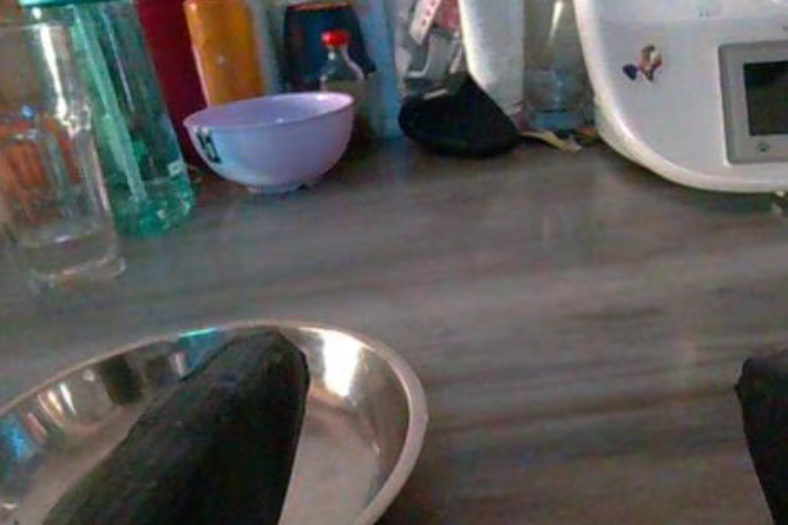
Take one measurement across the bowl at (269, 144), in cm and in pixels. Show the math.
Actual size ~ 12.0 cm
Edge pixels: (200, 154), (349, 134)
Size in the image = sqrt((349 - 200)**2 + (154 - 134)**2) = 150 px
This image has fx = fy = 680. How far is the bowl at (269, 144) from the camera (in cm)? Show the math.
Depth = focal length * actual size / size in the image = 680 * 12.0 / 150 = 54.4 cm
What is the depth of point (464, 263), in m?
0.40
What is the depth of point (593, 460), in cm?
23.8
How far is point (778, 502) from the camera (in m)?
0.09
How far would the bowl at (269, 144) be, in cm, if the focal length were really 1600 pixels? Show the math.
Depth = focal length * actual size / size in the image = 1600 * 12.0 / 150 = 128.0 cm
